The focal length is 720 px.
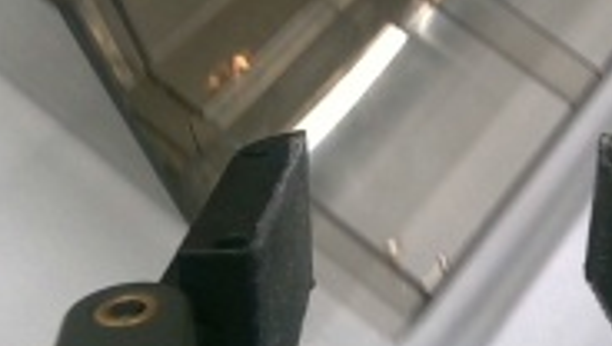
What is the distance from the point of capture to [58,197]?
21.8cm

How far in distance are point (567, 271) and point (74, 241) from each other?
0.140 metres

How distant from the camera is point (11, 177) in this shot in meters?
0.222

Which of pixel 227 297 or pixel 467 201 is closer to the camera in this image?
pixel 227 297

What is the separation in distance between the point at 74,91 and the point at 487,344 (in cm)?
12.2

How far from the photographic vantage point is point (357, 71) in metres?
0.230

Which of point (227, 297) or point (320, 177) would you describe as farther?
point (320, 177)

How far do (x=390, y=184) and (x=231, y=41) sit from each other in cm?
6.9

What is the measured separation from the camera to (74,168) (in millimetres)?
222

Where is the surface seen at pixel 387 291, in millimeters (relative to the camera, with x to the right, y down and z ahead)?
(17, 24, 145)

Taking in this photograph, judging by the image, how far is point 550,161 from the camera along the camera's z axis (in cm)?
21.4

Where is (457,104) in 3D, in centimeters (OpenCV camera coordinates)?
(4.8, -2.1, 22.4)

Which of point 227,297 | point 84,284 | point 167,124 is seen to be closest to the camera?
point 227,297

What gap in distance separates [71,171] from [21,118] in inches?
0.96

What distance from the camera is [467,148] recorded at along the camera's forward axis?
218mm

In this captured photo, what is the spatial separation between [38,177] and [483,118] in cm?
13.3

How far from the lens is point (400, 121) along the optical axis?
0.222 metres

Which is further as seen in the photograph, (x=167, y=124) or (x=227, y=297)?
(x=167, y=124)

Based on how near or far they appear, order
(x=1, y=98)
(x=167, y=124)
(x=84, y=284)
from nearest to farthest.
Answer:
(x=167, y=124) < (x=84, y=284) < (x=1, y=98)

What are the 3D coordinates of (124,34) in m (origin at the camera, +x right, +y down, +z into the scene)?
(-0.031, -0.024, 0.134)

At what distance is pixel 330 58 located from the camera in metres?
0.232

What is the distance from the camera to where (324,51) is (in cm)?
23.3

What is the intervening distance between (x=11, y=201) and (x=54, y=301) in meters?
0.034
